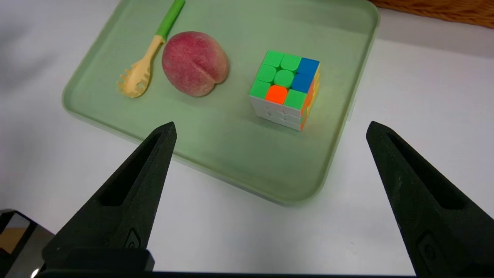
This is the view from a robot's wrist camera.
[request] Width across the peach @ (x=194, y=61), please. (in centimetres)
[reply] Approximately 6.9 cm.
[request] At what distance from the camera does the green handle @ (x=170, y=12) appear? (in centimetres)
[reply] Its depth is about 36.3 cm.
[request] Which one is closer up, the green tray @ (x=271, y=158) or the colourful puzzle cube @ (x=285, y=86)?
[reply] The colourful puzzle cube.
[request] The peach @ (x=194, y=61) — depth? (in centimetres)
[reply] Depth: 26.1 cm.
